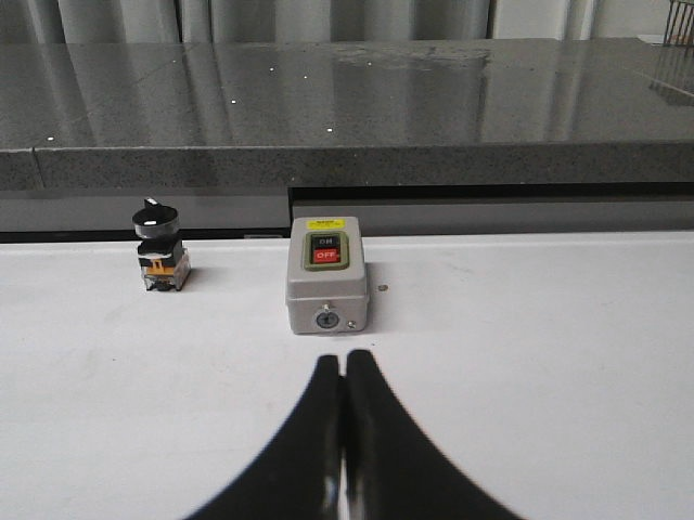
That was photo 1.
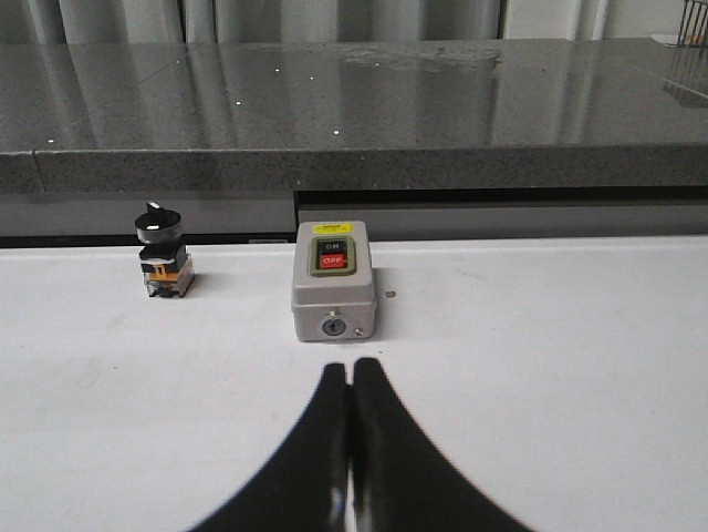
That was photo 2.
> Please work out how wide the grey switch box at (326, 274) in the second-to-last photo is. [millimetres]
57 millimetres
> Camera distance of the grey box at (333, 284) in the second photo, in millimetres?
371 millimetres
